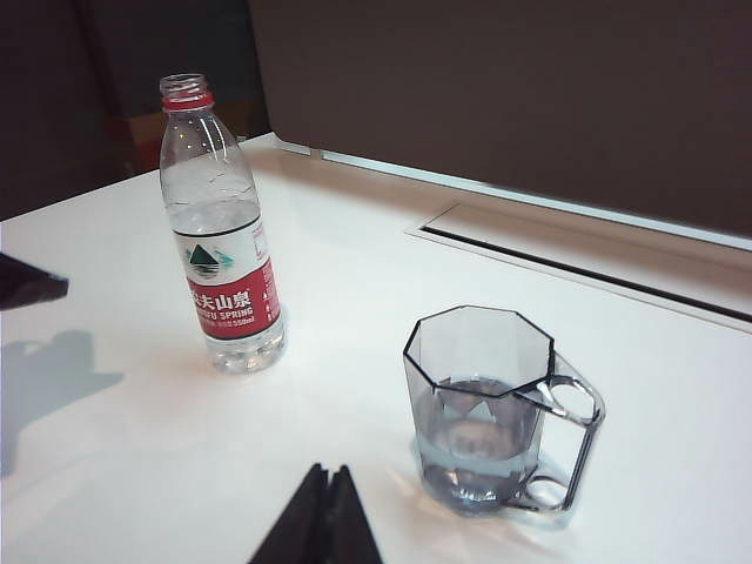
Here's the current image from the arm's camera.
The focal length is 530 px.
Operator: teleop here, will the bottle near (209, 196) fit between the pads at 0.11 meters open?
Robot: yes
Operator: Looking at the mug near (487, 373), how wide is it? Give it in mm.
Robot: I'd say 98 millimeters.
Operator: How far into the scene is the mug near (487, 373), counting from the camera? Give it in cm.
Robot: Close to 33.9 centimeters.
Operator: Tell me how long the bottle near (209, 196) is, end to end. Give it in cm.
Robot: Best guess, 22.7 centimeters.
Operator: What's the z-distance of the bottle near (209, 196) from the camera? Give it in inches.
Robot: Roughly 14.2 inches.
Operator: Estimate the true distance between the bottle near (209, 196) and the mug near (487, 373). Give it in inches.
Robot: 8.6 inches or so.
